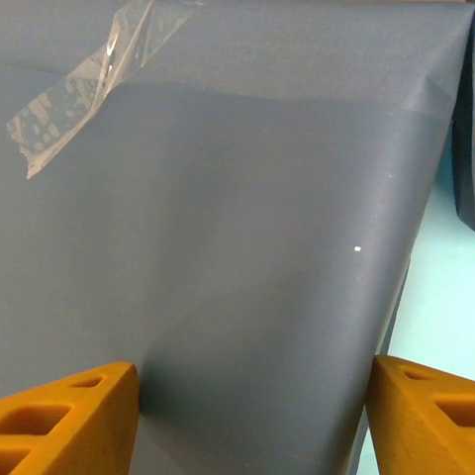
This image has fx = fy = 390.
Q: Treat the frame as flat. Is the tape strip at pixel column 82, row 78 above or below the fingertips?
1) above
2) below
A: 1) above
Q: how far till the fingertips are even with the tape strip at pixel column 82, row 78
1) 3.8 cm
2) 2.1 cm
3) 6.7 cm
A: 1) 3.8 cm
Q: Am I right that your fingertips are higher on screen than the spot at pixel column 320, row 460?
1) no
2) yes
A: 2) yes
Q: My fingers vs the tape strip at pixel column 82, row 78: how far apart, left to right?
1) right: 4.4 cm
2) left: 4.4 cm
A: 2) left: 4.4 cm
